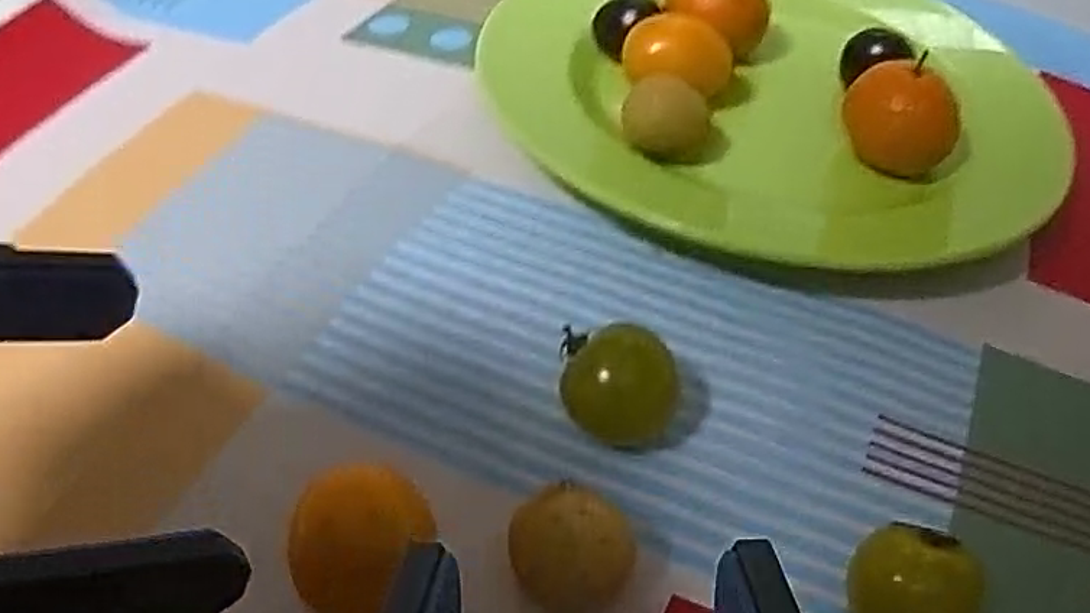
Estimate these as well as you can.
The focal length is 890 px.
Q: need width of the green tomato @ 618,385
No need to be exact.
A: 27 mm.
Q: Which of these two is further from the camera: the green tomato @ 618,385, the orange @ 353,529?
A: The green tomato.
